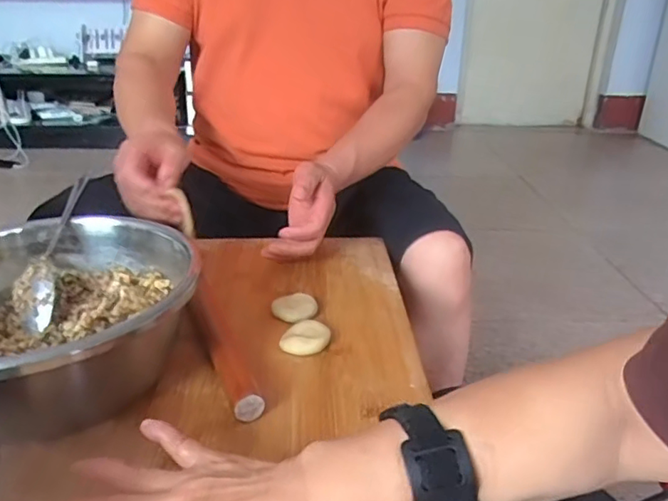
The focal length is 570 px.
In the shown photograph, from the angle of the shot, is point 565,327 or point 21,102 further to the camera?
point 21,102

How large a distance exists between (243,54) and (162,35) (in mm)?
127

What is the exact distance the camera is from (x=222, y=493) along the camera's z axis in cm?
32.4

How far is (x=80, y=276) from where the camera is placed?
561 millimetres

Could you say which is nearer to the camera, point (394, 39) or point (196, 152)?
point (394, 39)

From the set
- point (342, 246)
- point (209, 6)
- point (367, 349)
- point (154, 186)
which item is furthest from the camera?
point (209, 6)

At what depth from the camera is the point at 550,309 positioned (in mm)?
1463

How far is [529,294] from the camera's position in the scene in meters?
1.498

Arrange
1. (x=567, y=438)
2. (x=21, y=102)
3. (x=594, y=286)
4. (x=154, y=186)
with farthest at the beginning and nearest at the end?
(x=21, y=102) > (x=594, y=286) > (x=154, y=186) > (x=567, y=438)

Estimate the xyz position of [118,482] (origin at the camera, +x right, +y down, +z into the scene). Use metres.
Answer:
(-0.131, 0.140, 0.343)

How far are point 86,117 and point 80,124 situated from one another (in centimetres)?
4.9

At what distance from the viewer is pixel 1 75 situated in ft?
7.815

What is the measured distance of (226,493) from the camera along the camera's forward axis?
324mm

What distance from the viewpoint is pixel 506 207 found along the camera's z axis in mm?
1994

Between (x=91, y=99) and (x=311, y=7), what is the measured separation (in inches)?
81.87

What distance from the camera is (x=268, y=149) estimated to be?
34.72 inches

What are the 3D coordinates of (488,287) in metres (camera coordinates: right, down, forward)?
(0.406, 0.098, 1.484)

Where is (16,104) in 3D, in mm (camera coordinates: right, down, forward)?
(-1383, -636, 2465)

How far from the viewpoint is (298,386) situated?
0.485 meters

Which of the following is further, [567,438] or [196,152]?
[196,152]

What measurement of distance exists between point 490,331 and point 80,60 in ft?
7.232

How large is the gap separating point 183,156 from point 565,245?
4.634 feet

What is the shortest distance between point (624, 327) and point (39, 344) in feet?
4.397
